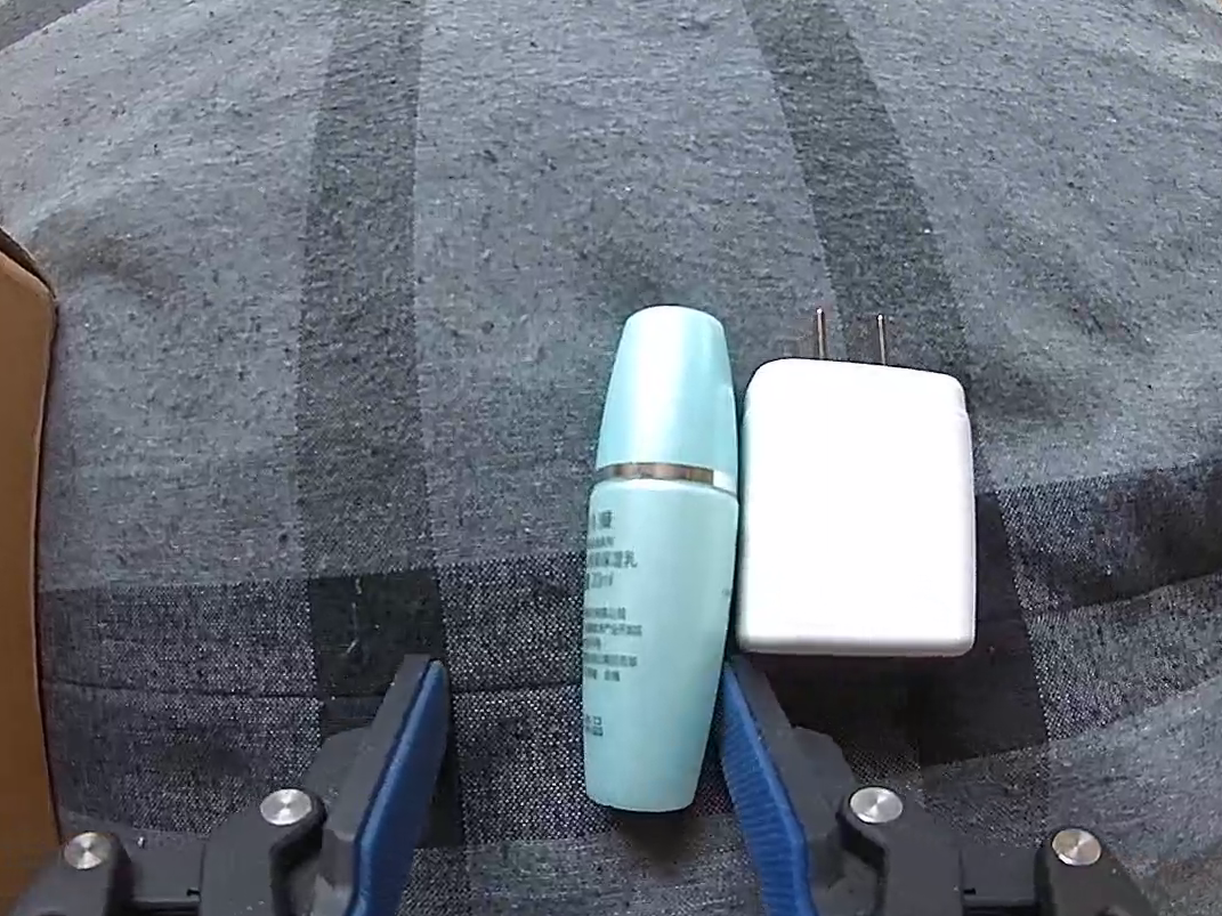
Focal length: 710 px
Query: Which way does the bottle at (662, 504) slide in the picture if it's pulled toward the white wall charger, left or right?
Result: Right
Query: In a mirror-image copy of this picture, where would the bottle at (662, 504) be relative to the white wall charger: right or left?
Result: Right
